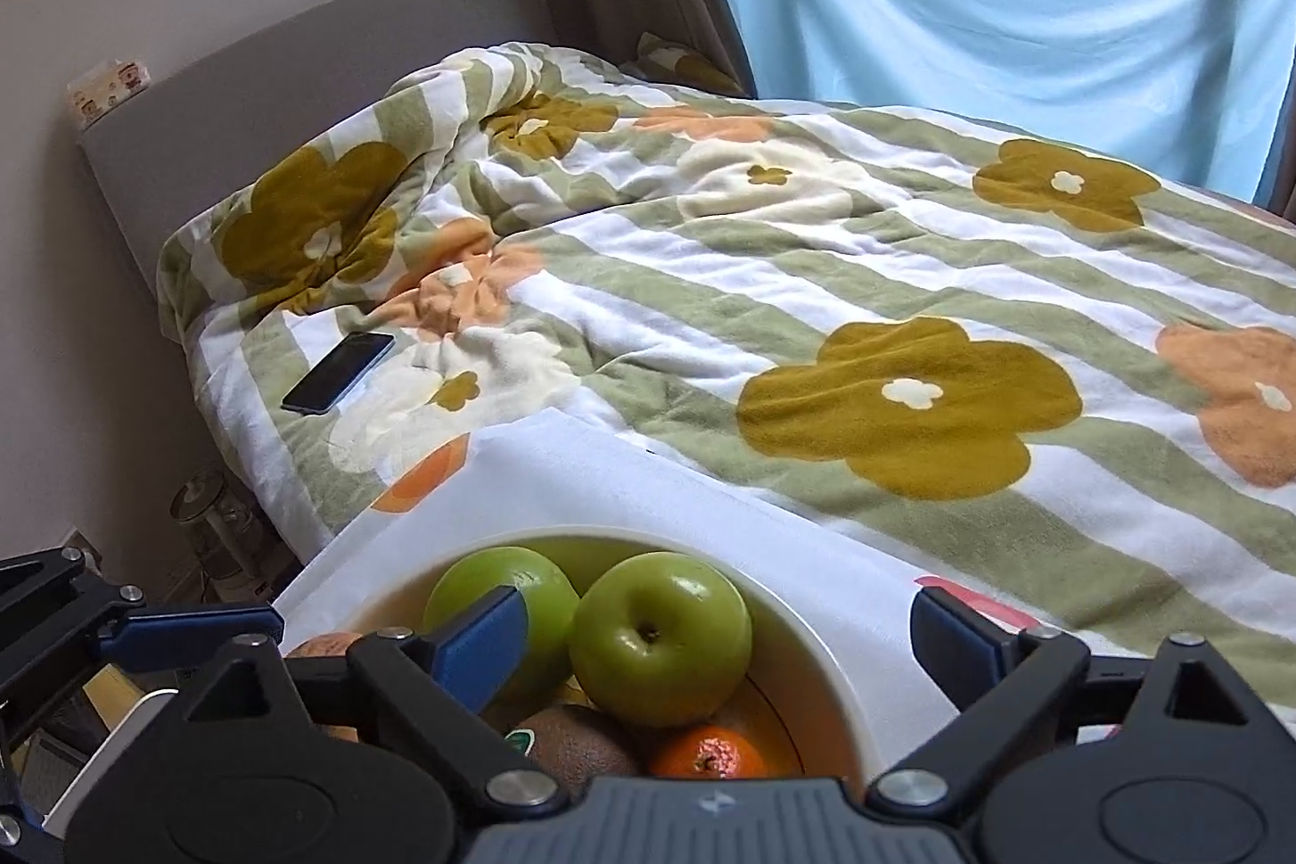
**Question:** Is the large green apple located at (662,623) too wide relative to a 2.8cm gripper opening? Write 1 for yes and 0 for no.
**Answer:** 1

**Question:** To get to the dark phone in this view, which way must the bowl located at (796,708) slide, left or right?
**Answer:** left

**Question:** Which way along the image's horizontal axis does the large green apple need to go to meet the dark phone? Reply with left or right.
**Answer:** left

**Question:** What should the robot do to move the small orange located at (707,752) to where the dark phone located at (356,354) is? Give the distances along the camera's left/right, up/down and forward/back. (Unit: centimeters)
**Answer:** left 42.4; up 18.9; forward 54.1

